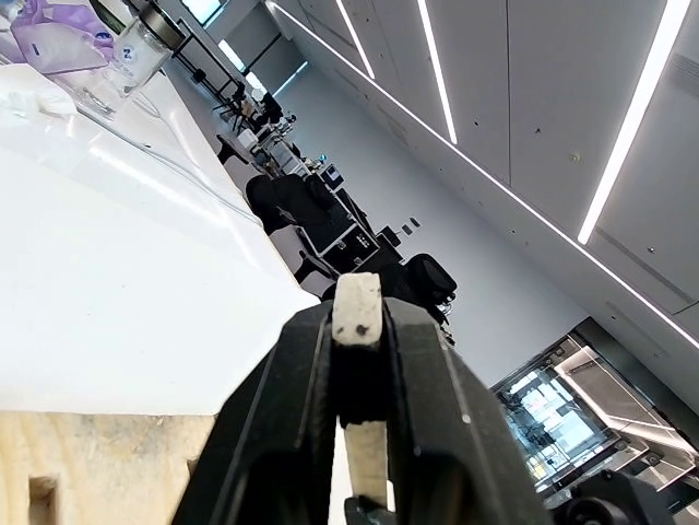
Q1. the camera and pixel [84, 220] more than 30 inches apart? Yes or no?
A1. no

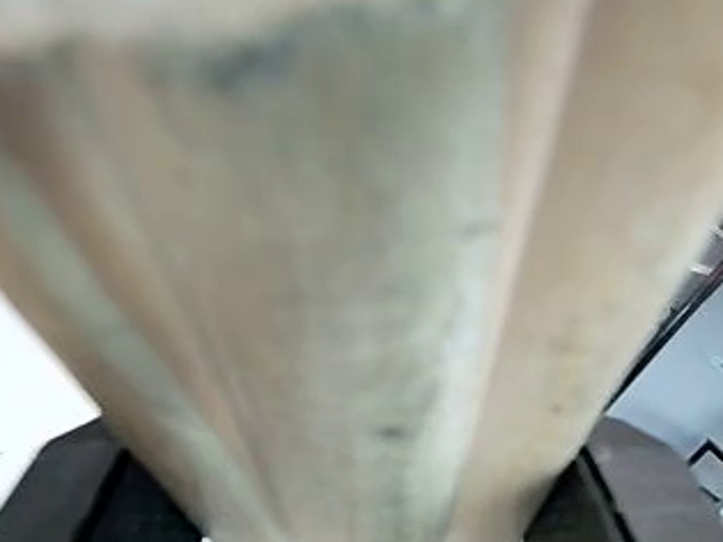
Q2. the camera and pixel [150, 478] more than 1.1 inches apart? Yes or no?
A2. yes

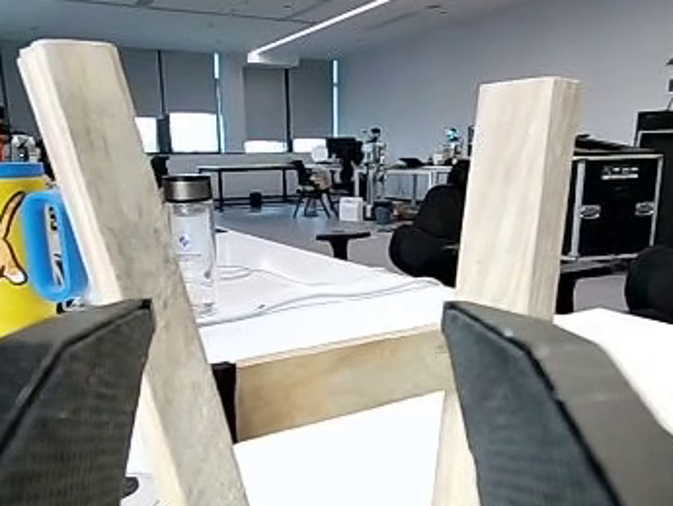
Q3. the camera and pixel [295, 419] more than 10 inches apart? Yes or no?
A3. no

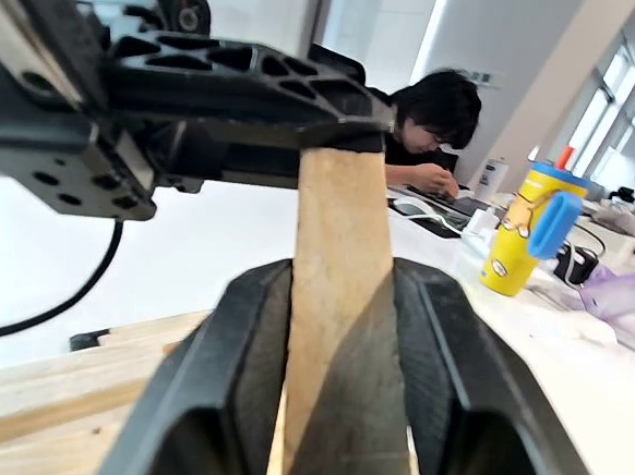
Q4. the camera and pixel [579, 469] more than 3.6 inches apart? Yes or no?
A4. no

